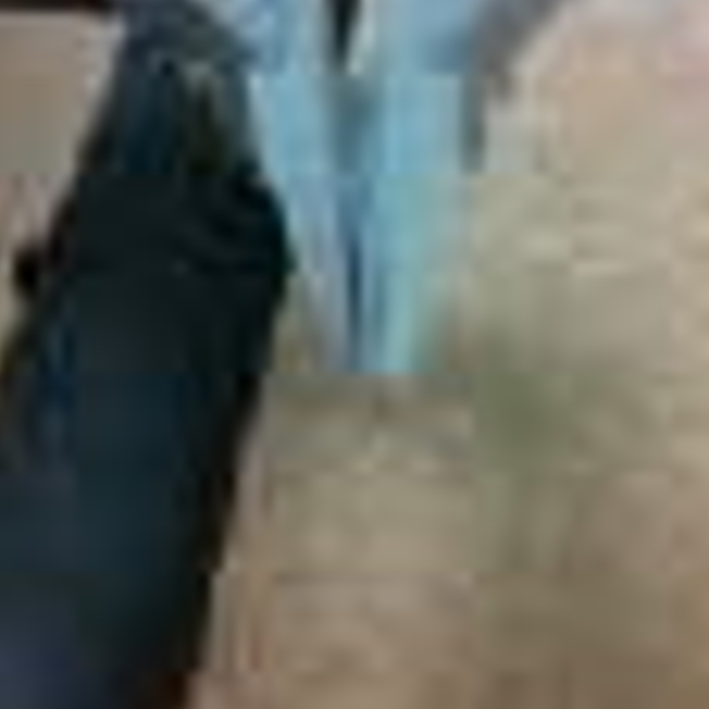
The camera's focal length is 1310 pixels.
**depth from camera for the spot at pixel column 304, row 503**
31.5 cm.

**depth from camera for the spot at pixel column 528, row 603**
28.9 cm.

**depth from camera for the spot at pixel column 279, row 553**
30.8 cm.

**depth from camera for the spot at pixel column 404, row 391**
32.9 cm.

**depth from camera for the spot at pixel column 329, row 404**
33.1 cm.

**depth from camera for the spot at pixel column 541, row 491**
30.5 cm.

